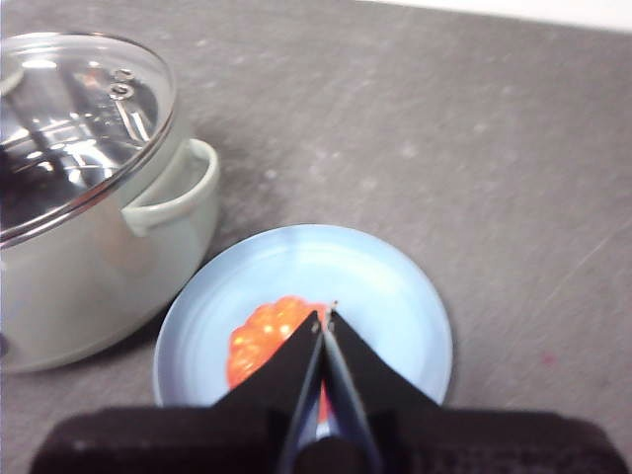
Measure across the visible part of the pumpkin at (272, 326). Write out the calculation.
Physical span ≈ 6.0 cm
Edges: (227, 362), (305, 301)
Span in pixels = √((305 - 227)² + (362 - 301)²) = 99 px
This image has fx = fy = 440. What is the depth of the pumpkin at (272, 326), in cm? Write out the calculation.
Distance = focal length × physical span / span in pixels = 440 × 6.0 / 99 = 26.7 cm
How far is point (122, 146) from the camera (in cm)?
39.8
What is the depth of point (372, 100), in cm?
52.9
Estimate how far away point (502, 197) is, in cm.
41.4
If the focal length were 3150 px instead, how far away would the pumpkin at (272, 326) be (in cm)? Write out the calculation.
Distance = focal length × physical span / span in pixels = 3150 × 6.0 / 99 = 190.9 cm
